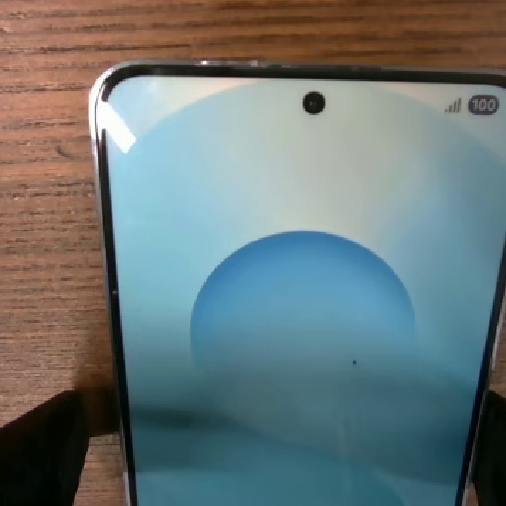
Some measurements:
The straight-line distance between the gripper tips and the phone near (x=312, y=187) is 4.9 centimeters.
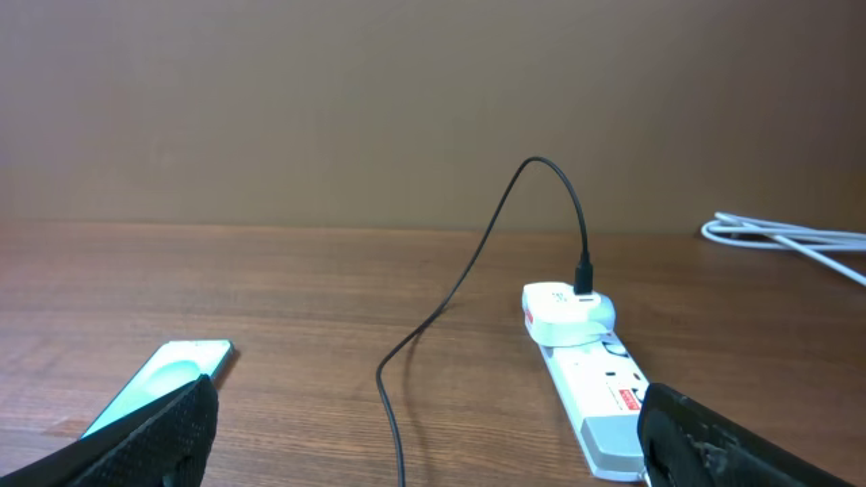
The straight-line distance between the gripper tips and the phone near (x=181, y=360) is 36.1 centimeters.
